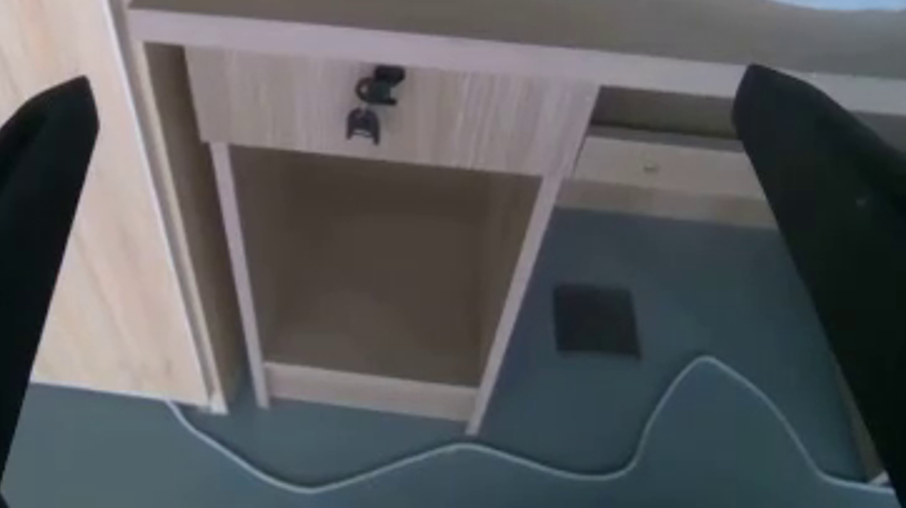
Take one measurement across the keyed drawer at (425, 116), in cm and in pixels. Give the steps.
Actual span ≈ 27.2 cm
Endpoints: (194, 94), (578, 131)
Span in the image = √((578 − 194)² + (131 − 94)²) = 386 px
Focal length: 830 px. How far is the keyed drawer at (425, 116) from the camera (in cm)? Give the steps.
Depth = focal length × actual span / span in the image = 830 × 27.2 / 386 = 58.5 cm
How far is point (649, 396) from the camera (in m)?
1.040
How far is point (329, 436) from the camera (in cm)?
100.1
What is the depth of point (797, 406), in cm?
103.9
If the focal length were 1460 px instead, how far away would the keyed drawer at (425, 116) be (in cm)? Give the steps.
Depth = focal length × actual span / span in the image = 1460 × 27.2 / 386 = 102.9 cm
